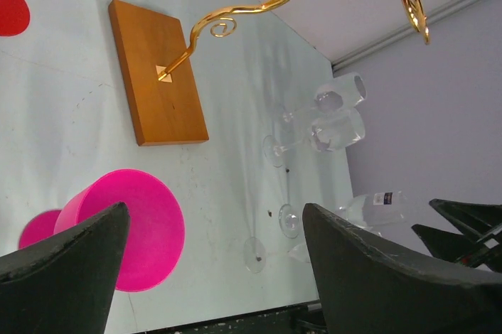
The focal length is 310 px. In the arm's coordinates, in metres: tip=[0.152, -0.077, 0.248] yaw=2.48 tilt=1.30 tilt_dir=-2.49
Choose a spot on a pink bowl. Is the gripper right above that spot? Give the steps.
Pink bowl: at (128, 186)
Where the gripper would land: (58, 241)
Error right in the picture ≈ 0.005 m
Error up in the picture ≈ 0.033 m
Picture right, in the arm's axes = (cos(yaw), sin(yaw)) = (cos(2.48), sin(2.48)) = (-0.789, 0.614)
Picture up, in the arm's axes = (-sin(yaw), cos(yaw)) = (-0.614, -0.789)
Move = error right × picture right + error up × picture up = 0.005 × (-0.789, 0.614) + 0.033 × (-0.614, -0.789) = (-0.024, -0.023) m
New position = tip + move = (0.152, -0.077) + (-0.024, -0.023) = (0.128, -0.100) m
Distance to move = √((-0.024)² + (-0.023)²) = 0.033 m
Lined up (within 0.02 m)? 0.033 ≥ 0.02, so no
